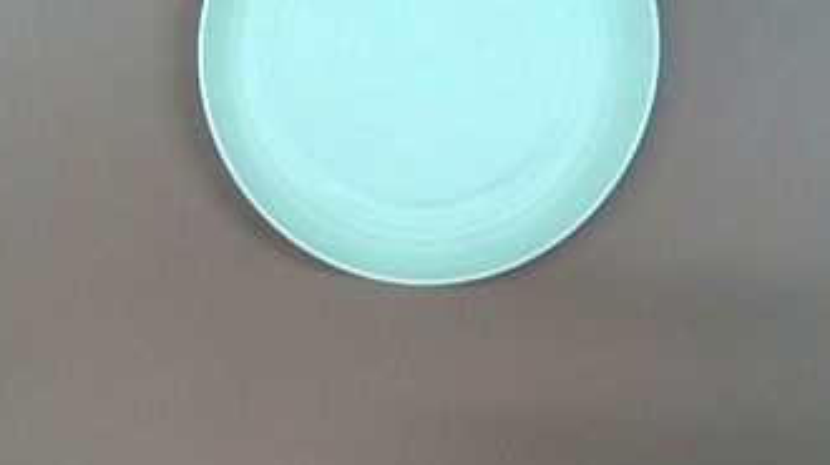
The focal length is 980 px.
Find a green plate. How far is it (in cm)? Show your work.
Location: (428, 46)
Endpoints: (199, 50), (660, 50)
Size in the image = 660 - 199 = 461 px
True size ≈ 22.6 cm
Depth = focal length * true size / size in the image = 980 * 22.6 / 461 = 48.0 cm
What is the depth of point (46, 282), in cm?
52.9
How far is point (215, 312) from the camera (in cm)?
53.2
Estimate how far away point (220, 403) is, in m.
0.55
